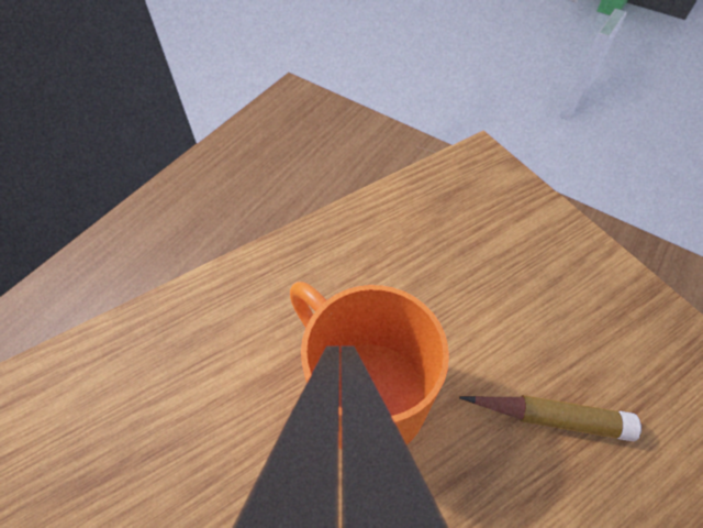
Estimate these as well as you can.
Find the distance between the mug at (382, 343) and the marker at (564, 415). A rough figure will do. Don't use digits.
twelve centimetres
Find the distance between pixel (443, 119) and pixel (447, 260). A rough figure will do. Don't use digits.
one hundred fifty-four centimetres
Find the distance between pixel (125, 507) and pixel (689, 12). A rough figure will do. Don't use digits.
two hundred eighty-five centimetres
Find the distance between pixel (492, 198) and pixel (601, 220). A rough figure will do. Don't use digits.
nine centimetres
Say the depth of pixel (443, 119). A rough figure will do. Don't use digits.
one hundred seventy-nine centimetres
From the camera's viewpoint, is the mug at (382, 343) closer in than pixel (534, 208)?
yes
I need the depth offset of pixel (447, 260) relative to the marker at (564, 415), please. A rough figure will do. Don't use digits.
nine centimetres
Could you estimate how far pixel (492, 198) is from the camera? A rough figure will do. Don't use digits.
forty-one centimetres
